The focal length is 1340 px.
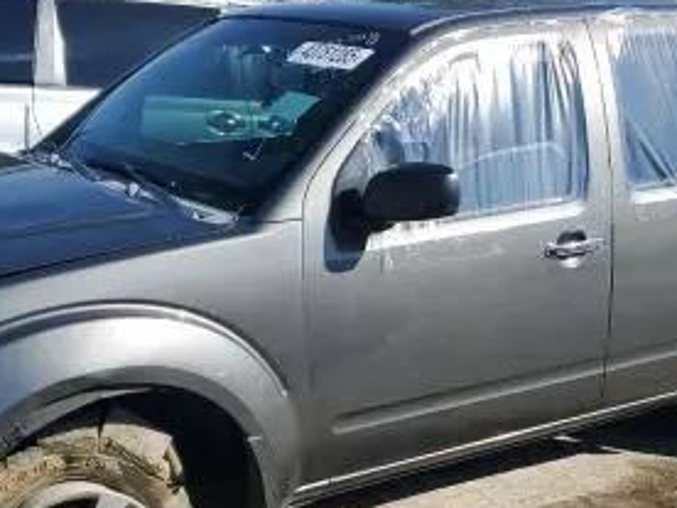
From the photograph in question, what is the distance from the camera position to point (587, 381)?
446cm

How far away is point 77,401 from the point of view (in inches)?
134

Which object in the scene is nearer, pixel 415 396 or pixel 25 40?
pixel 415 396

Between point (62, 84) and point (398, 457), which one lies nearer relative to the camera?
point (398, 457)

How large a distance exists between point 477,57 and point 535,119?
284mm

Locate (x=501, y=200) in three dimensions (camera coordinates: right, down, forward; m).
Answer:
(0.50, -0.16, 4.14)

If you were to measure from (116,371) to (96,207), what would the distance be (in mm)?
643

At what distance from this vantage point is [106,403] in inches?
141

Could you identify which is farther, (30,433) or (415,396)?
(415,396)

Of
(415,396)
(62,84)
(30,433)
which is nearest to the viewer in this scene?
(30,433)

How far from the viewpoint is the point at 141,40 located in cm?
745

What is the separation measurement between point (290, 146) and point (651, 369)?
1.59m

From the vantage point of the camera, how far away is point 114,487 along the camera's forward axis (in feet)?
11.5

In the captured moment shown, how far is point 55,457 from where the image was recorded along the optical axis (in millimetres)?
3412

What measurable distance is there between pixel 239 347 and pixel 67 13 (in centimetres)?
417

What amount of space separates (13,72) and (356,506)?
350 cm

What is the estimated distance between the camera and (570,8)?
4.47 meters

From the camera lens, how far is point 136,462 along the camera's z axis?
11.7 ft

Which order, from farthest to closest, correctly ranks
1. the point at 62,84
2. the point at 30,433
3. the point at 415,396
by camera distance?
the point at 62,84 > the point at 415,396 > the point at 30,433

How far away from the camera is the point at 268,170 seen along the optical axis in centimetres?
388

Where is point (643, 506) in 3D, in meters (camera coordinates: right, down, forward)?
(1.13, 0.93, 4.86)

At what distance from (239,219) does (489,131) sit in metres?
0.91

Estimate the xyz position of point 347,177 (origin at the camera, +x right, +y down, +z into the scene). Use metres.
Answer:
(0.03, -0.22, 3.85)
